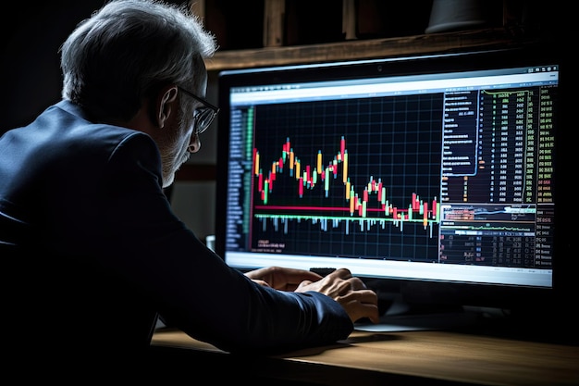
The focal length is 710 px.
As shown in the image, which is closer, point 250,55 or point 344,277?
point 344,277

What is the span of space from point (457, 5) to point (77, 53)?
73 cm

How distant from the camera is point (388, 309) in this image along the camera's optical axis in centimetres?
146

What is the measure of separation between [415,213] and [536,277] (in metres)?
0.25

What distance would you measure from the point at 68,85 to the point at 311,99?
52 centimetres

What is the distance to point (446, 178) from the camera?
4.37 ft

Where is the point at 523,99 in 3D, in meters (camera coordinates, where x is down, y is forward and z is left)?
(-0.17, 1.27, -0.41)

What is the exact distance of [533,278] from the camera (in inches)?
49.3

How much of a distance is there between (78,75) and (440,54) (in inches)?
28.3

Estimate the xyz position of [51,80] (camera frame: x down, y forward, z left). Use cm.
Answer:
(-35, 219, 73)

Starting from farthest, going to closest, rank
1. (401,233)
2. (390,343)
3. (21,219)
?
(401,233)
(390,343)
(21,219)

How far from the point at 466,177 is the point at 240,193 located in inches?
19.2

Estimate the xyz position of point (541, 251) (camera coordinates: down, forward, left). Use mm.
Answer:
(102, 1244, -440)

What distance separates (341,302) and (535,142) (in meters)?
0.44

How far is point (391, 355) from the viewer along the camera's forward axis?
3.43ft

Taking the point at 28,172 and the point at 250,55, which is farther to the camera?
the point at 250,55

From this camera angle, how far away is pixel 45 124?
1040 millimetres

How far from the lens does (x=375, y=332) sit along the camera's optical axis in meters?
1.29

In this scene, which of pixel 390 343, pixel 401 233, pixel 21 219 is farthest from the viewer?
pixel 401 233

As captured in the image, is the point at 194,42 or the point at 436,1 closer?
the point at 194,42

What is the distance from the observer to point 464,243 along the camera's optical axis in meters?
1.31

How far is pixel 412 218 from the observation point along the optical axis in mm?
1365

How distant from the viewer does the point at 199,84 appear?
4.09ft
